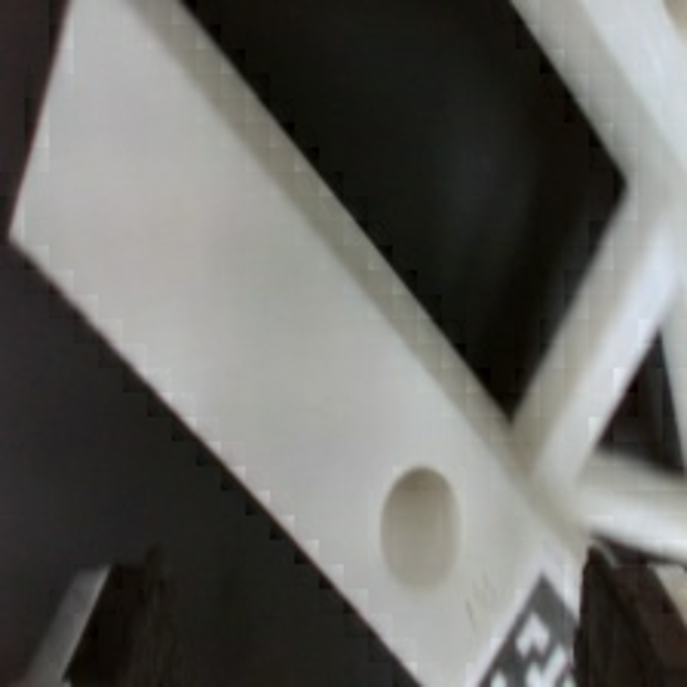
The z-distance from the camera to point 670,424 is 11.9 centimetres.
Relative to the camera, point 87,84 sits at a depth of 7.9 centimetres.
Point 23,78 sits 10.5 centimetres from the camera.
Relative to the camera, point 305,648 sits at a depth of 13.5 centimetres.
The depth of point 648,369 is 11.6 centimetres.
